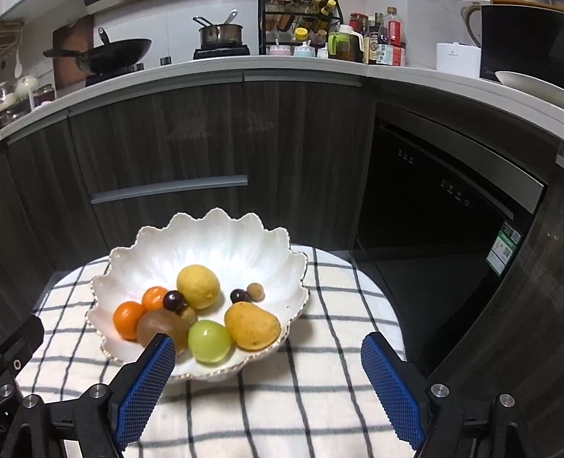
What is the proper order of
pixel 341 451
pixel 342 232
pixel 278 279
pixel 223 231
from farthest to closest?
1. pixel 342 232
2. pixel 223 231
3. pixel 278 279
4. pixel 341 451

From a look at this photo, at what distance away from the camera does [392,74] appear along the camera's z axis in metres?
0.567

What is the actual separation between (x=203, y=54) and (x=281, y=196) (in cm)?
60.3

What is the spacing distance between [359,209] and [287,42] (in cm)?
74.8

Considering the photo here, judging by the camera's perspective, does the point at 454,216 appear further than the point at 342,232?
No

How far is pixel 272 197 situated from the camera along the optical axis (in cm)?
92.0

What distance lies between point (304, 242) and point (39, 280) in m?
1.207

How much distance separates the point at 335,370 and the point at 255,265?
0.191 metres

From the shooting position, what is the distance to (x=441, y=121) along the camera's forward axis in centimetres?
46.4

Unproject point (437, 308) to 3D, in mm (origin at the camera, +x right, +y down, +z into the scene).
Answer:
(366, 172, 526)

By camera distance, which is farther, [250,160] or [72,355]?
[250,160]

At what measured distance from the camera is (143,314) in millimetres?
276

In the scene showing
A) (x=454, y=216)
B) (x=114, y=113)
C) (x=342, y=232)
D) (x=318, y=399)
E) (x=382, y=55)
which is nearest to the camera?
(x=318, y=399)

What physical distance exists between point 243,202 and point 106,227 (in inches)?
21.58

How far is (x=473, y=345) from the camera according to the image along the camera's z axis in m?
0.385

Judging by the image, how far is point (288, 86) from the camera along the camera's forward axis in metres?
0.718

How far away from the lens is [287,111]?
0.763 m

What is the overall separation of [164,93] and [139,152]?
0.213 m

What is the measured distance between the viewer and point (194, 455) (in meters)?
0.181

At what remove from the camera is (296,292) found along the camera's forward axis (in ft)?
1.024

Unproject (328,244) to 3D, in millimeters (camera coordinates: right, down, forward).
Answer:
(189, 62, 1069)

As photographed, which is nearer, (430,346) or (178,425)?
(178,425)

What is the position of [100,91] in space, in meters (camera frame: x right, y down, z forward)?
(-0.534, -0.441, 0.592)
